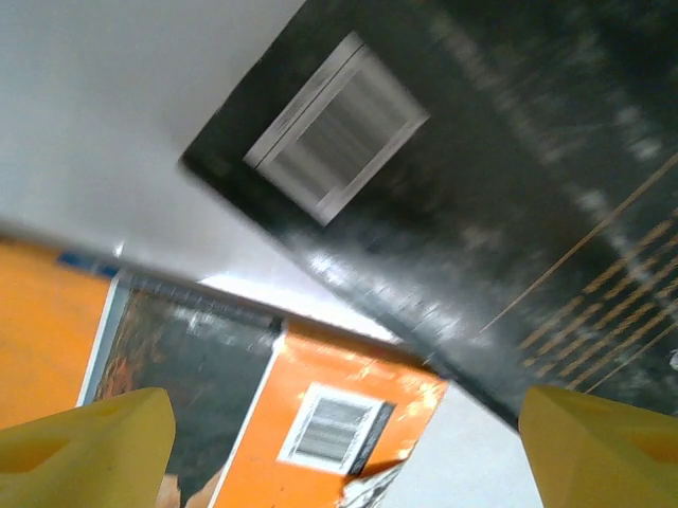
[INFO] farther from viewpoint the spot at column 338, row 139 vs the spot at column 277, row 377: The spot at column 277, row 377.
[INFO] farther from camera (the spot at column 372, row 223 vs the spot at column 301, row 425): The spot at column 301, row 425.
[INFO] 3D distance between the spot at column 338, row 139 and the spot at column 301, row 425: 10 centimeters.
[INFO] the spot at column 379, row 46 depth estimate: 10 centimeters.
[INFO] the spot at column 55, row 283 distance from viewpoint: 12 centimeters.
